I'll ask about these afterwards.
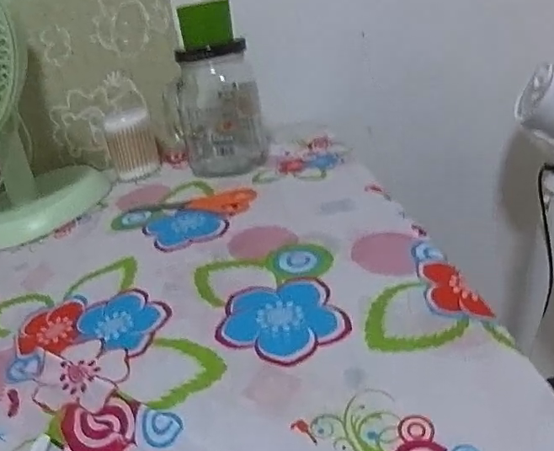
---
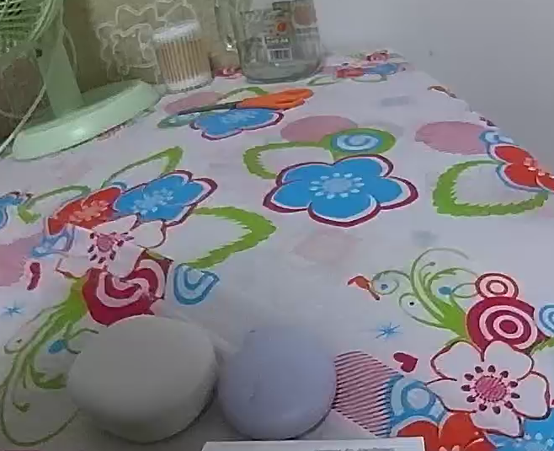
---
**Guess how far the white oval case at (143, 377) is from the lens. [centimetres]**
approximately 16 cm

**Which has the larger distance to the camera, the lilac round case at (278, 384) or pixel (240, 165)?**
pixel (240, 165)

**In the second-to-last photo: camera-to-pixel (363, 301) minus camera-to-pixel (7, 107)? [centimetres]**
approximately -11 cm

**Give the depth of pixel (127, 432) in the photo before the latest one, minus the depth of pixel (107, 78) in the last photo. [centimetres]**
-39 cm

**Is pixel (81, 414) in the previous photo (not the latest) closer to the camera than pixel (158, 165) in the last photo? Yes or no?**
yes

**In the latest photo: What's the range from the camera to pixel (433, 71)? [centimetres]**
approximately 67 cm

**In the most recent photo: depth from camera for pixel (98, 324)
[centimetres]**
approximately 22 cm

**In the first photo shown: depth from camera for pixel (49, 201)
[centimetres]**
approximately 53 cm

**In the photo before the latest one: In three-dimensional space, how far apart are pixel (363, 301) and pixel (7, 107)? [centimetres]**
approximately 36 cm

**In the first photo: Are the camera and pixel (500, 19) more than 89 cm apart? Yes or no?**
no

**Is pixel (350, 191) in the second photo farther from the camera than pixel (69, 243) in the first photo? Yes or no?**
no

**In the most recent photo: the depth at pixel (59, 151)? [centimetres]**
approximately 49 cm

